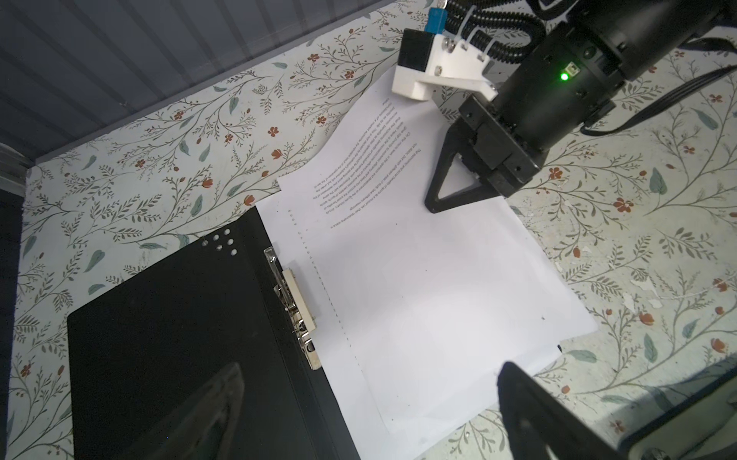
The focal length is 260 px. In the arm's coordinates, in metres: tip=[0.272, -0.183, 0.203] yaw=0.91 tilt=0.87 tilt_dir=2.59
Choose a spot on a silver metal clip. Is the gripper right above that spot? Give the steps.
Silver metal clip: pixel (288, 293)
Spot straight below the gripper: (389, 357)
Offset right in the picture ~ -0.110 m
Offset up in the picture ~ 0.062 m
Picture right, in the arm's axes = (cos(yaw), sin(yaw)) = (cos(0.91), sin(0.91)) = (0.614, 0.790)
Picture up, in the arm's axes = (-sin(yaw), cos(yaw)) = (-0.790, 0.614)
Move = offset right * picture right + offset up * picture up = -0.110 * (0.614, 0.790) + 0.062 * (-0.790, 0.614) = (-0.117, -0.049) m
Goal = tip + move = (0.272, -0.183) + (-0.117, -0.049) = (0.155, -0.232) m
Distance to move = sqrt((-0.117)**2 + (-0.049)**2) = 0.127 m
Lined up (within 0.02 m)? 0.127 >= 0.02, so no
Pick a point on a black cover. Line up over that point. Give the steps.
Black cover: pixel (195, 315)
Spot straight below the gripper: (389, 357)
Offset right in the picture ~ -0.228 m
Offset up in the picture ~ 0.043 m
Picture right, in the arm's axes = (cos(yaw), sin(yaw)) = (cos(0.91), sin(0.91)) = (0.614, 0.790)
Picture up, in the arm's axes = (-sin(yaw), cos(yaw)) = (-0.790, 0.614)
Move = offset right * picture right + offset up * picture up = -0.228 * (0.614, 0.790) + 0.043 * (-0.790, 0.614) = (-0.174, -0.154) m
Goal = tip + move = (0.272, -0.183) + (-0.174, -0.154) = (0.098, -0.337) m
Distance to move = sqrt((-0.174)**2 + (-0.154)**2) = 0.232 m
Already lined up (within 0.02 m)? 0.232 >= 0.02, so no
